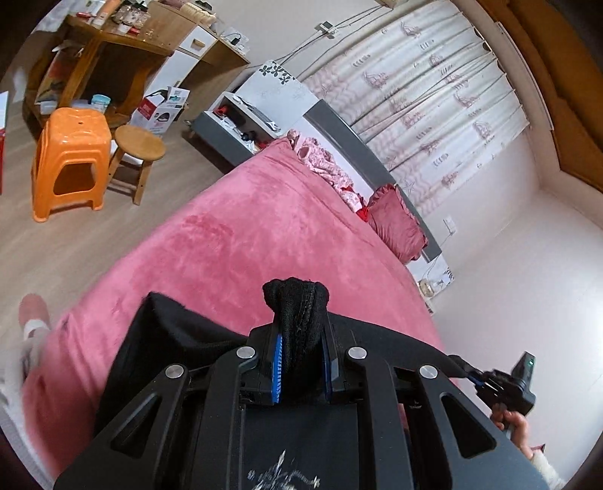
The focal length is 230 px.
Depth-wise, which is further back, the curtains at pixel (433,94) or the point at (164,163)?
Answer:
The curtains at pixel (433,94)
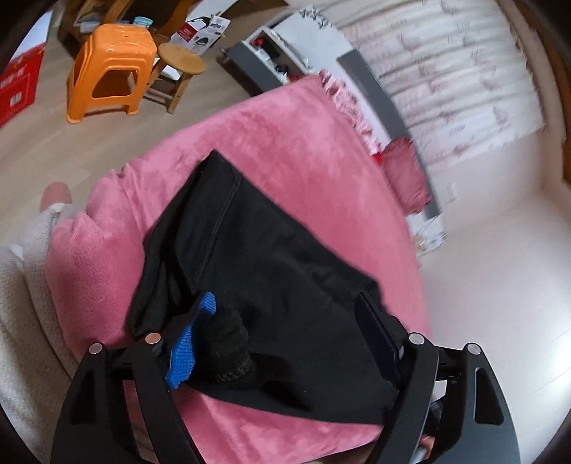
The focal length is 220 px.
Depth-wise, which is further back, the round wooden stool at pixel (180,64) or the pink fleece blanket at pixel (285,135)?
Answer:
The round wooden stool
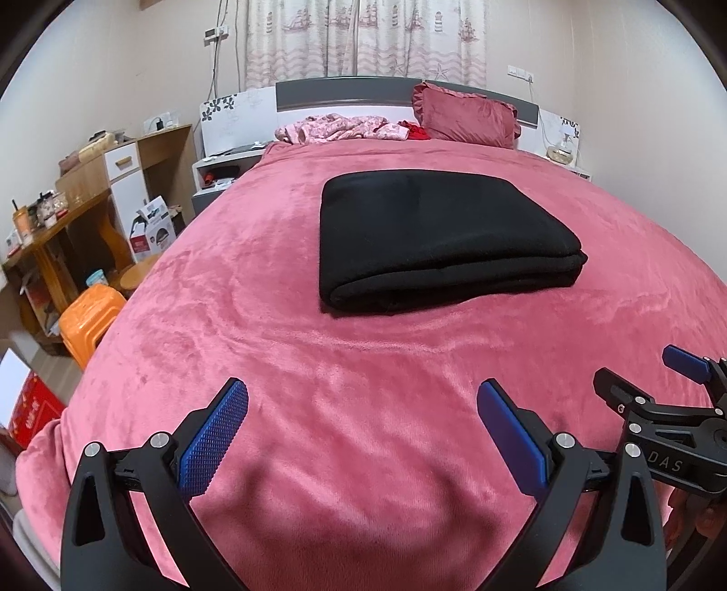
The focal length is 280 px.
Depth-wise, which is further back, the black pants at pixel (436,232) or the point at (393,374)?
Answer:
The black pants at pixel (436,232)
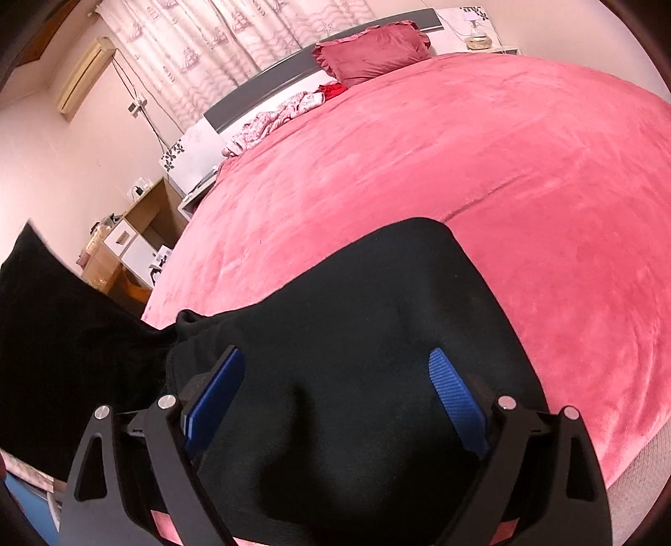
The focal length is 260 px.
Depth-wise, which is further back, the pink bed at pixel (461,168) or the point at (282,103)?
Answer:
The point at (282,103)
